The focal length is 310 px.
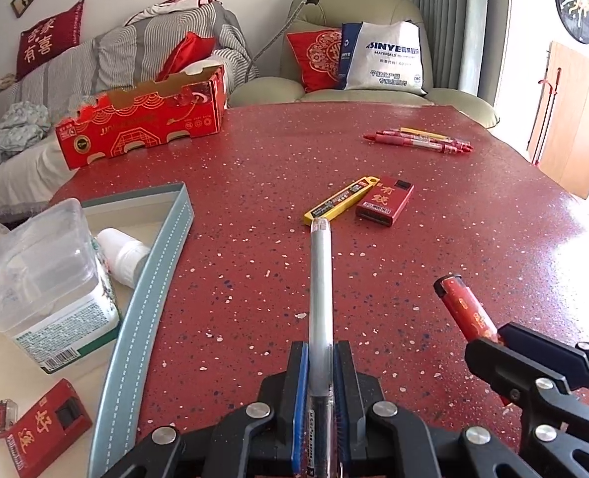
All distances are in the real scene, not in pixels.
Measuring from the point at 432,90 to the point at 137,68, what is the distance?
4.915 feet

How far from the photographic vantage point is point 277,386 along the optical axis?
3.52 inches

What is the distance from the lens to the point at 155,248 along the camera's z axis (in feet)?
0.594

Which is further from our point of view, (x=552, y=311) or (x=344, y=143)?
(x=344, y=143)

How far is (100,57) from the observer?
1304mm

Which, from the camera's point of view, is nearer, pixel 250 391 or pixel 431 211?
pixel 250 391

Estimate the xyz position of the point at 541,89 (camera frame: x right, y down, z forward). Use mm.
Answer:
(1388, -945, 1184)

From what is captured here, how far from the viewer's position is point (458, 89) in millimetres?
1187

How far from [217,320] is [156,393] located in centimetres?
6.0

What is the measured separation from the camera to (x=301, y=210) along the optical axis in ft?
0.880

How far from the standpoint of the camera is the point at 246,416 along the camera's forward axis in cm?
7.1

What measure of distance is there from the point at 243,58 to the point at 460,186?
4.918 ft

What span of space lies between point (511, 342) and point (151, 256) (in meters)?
0.207

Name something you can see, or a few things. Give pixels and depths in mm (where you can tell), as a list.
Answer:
- yellow utility knife (341,199): 263 mm
- red carton (141,118): 415 mm
- clear white pen (319,294)
- red lighter (48,431)
- clear plastic box (48,283)
- teal-rimmed tray (147,311): 161 mm

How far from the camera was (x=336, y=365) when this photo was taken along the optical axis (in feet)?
0.323

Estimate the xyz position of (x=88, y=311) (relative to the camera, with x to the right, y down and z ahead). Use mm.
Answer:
(-106, 33, 127)

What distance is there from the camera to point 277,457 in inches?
2.35

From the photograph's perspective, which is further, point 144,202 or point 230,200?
point 230,200
